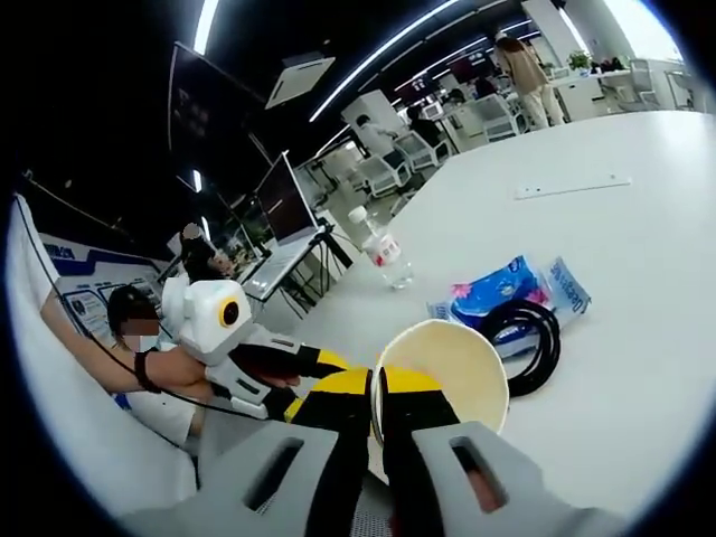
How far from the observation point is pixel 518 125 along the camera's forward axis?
1.90m

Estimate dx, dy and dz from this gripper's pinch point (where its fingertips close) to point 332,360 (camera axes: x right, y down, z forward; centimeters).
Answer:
(-4.6, 4.2, 8.7)

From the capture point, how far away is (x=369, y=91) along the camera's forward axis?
482.5 cm

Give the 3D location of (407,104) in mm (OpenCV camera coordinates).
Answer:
(612, -2466, 3109)

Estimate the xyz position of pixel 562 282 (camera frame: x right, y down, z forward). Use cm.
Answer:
(23.3, 2.6, 21.4)

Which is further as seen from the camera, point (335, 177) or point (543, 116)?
point (335, 177)

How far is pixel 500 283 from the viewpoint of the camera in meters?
0.28

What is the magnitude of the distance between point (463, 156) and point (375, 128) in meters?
2.73

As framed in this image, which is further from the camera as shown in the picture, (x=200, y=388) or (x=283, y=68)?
(x=283, y=68)

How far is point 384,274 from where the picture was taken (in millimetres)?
450

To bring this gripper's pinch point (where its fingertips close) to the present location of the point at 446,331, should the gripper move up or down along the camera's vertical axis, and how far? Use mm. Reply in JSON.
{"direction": "up", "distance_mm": 21}

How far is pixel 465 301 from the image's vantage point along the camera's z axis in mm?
286

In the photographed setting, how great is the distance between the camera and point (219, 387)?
0.533ft

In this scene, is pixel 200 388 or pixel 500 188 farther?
pixel 500 188

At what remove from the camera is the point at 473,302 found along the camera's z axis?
285 millimetres

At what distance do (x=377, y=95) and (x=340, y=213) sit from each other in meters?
3.06

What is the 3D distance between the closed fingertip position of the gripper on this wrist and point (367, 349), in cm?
26.2

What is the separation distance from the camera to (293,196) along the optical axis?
0.62 metres

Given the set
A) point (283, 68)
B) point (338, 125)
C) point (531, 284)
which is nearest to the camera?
point (531, 284)

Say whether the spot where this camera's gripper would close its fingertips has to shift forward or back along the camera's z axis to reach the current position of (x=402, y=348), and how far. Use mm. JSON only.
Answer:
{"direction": "back", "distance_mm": 23}

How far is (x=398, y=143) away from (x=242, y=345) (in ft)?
10.51

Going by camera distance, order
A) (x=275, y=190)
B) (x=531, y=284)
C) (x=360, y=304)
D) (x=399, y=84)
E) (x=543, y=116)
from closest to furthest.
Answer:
(x=531, y=284) < (x=360, y=304) < (x=275, y=190) < (x=543, y=116) < (x=399, y=84)

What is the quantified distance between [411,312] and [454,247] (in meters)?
0.17

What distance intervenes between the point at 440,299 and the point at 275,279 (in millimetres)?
383

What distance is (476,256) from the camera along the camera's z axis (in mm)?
392

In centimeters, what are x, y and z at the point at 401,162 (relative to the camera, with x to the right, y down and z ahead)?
(44.5, -136.2, 306.6)

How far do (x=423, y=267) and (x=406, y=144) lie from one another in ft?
9.20
